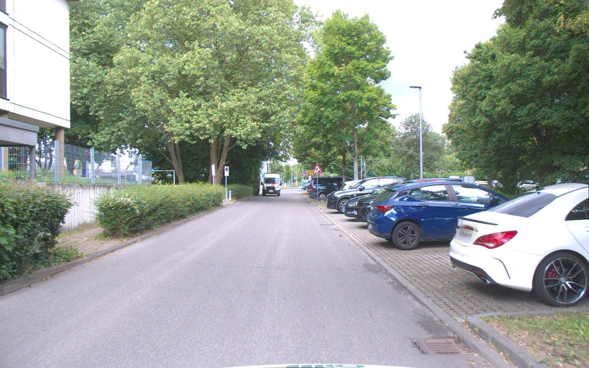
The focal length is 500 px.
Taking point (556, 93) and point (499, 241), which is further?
point (556, 93)

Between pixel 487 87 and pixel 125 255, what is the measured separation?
25.6 meters

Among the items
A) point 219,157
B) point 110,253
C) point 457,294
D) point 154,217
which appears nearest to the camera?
point 457,294

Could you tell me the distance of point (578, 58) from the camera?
841 inches

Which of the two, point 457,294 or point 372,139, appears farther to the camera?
point 372,139

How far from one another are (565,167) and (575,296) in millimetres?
21719

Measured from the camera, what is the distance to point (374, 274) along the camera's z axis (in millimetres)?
8496

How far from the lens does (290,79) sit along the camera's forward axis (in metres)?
41.6

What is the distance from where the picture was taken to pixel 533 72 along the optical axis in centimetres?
2292

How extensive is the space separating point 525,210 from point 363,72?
2269 centimetres

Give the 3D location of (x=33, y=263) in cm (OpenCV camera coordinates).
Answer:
(-422, 125, 787)

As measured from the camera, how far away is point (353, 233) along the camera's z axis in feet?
49.7

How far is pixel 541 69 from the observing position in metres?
22.7

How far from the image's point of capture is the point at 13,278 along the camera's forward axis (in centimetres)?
704

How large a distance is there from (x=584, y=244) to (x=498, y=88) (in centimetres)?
2533

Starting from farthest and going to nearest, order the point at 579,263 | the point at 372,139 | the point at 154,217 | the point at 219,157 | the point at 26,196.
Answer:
1. the point at 219,157
2. the point at 372,139
3. the point at 154,217
4. the point at 26,196
5. the point at 579,263

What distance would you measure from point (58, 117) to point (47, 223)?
45.2ft

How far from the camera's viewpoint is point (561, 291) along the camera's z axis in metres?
6.30

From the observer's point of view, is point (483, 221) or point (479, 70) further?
point (479, 70)

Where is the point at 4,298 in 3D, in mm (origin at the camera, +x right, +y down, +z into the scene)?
(-3930, 1497, 6603)

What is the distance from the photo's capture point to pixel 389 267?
8.98 meters

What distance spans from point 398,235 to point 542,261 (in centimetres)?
521

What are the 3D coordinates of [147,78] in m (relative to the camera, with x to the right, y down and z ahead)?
(-10.90, -6.99, 35.53)
